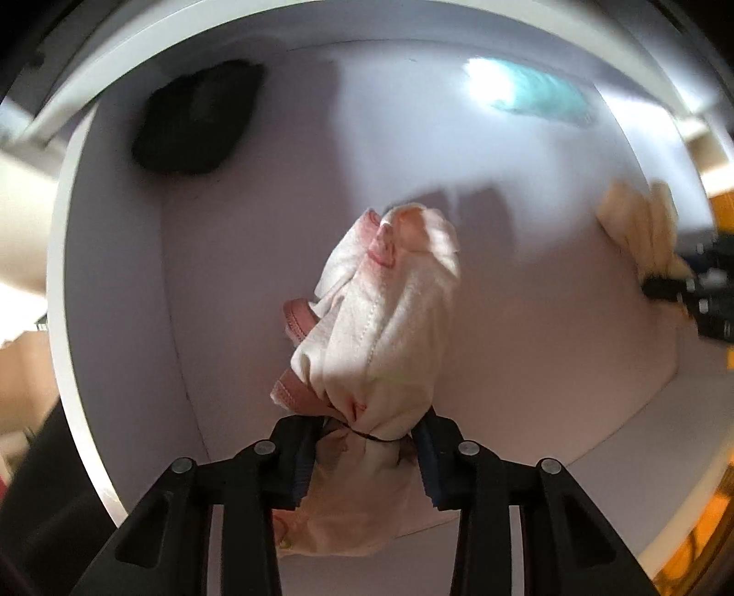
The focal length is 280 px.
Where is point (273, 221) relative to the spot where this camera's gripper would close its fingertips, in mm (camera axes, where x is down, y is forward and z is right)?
(-94, 37, -56)

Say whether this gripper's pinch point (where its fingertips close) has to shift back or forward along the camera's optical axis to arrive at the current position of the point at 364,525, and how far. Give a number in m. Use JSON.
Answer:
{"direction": "back", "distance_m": 0.045}

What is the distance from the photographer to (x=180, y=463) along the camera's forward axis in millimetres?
63

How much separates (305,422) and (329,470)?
0.74 inches

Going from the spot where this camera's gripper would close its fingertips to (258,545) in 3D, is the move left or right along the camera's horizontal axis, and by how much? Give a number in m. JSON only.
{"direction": "left", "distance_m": 0.021}

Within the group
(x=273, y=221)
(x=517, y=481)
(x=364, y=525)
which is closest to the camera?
(x=517, y=481)

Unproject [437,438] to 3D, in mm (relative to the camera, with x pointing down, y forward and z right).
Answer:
(39, 82, 24)

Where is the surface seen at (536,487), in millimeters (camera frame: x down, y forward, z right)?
(49, 58, 50)

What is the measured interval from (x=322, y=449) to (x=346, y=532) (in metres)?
0.038

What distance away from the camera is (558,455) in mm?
162

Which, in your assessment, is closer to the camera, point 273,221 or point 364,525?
point 364,525

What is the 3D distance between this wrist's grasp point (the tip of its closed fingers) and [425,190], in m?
0.126

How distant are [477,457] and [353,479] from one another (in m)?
0.042

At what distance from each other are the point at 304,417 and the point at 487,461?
0.199ft

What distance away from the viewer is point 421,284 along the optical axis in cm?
9.0

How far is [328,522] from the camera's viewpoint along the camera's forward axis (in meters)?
0.083

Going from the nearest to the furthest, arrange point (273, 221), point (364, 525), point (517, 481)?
point (517, 481) < point (364, 525) < point (273, 221)

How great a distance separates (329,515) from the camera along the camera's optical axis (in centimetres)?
8.3

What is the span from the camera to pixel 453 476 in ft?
0.218

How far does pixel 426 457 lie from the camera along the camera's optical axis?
0.256 feet

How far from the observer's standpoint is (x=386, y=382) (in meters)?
0.085

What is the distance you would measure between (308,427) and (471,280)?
0.128 meters

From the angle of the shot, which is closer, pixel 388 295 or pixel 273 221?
pixel 388 295

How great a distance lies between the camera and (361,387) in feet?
0.278

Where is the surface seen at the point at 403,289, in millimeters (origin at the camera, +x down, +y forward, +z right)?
(-8, 89, 14)

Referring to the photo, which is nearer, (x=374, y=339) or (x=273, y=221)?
(x=374, y=339)

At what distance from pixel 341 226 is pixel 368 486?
0.142 meters
